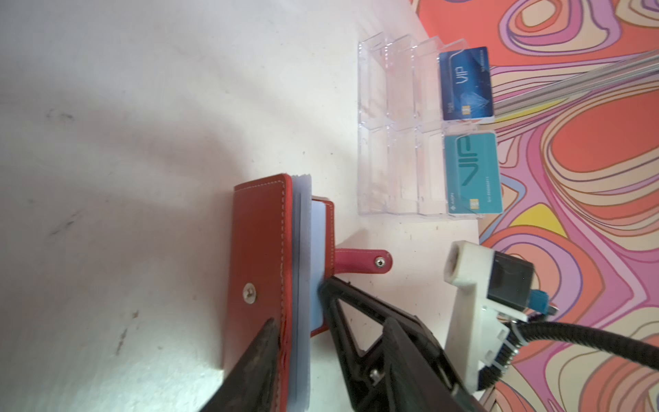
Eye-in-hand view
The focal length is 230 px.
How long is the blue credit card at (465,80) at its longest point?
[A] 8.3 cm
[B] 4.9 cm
A

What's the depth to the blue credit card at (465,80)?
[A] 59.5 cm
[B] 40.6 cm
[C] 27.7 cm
C

